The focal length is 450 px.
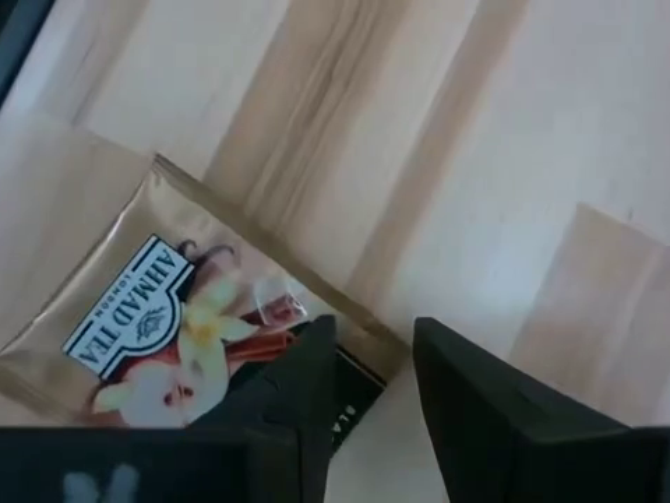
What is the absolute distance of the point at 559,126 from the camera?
108mm

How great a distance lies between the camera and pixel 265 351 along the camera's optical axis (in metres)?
0.099

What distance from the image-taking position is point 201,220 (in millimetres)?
101

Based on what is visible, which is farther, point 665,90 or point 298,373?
point 665,90

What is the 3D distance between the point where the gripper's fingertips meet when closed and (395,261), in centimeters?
1.8

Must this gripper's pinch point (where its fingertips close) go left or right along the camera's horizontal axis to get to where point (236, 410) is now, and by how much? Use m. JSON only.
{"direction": "left", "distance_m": 0.023}

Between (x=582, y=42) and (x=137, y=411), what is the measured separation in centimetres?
13.4

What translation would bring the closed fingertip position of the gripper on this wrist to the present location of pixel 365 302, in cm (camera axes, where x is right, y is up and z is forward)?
(-0.3, 0.8, -0.4)

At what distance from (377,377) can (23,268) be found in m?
0.086

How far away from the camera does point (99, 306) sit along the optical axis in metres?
0.099

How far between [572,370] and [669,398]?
23 mm

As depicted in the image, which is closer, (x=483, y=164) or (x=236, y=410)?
(x=236, y=410)

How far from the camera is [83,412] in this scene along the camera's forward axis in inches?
3.89

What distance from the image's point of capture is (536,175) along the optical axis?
107 millimetres

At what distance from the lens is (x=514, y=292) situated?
10.6 cm

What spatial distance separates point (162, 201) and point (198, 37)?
0.133 feet

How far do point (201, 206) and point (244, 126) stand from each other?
0.071 feet

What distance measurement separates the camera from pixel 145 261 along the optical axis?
99mm

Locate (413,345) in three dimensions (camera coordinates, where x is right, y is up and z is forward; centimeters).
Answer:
(1.8, -2.2, 10.4)

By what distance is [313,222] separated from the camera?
4.15 inches

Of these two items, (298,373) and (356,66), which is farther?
(356,66)

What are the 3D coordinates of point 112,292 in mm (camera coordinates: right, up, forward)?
(-49, -9, 99)

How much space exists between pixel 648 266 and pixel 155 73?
0.124 meters

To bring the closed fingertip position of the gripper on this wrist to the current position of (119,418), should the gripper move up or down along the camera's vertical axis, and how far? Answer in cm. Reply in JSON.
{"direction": "down", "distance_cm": 1.7}

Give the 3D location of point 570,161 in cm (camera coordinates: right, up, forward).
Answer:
(5.6, 2.1, 10.7)
